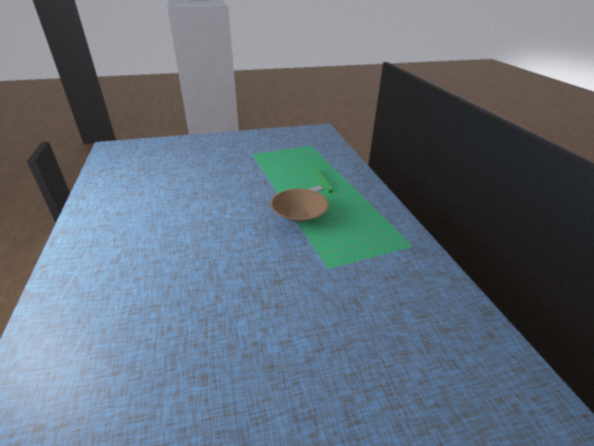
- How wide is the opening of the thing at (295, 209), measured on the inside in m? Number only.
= 0.157
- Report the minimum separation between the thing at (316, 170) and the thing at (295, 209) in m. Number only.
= 0.088
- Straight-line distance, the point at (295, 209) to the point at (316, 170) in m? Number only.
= 0.246
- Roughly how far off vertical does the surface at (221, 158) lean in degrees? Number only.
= 90
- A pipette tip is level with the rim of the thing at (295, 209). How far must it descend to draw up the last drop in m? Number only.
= 0.043
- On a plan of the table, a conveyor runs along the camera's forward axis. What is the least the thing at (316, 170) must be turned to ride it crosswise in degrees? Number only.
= 72
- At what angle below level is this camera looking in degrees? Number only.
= 36
